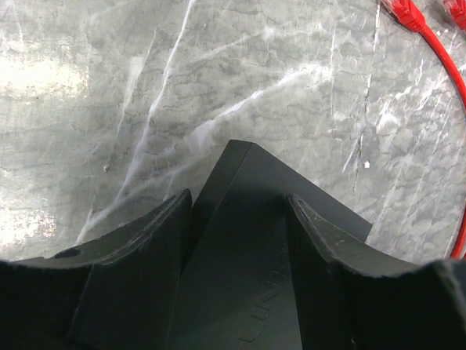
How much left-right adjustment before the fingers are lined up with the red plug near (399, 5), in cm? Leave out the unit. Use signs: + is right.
+10.5
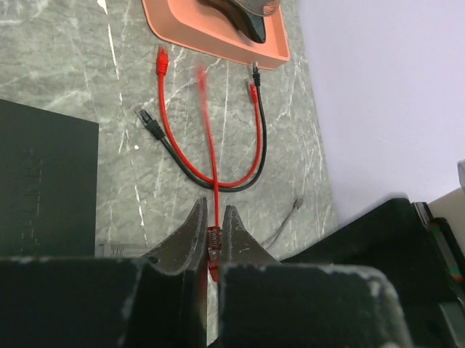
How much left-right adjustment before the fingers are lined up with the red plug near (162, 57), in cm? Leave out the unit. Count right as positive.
-8.4
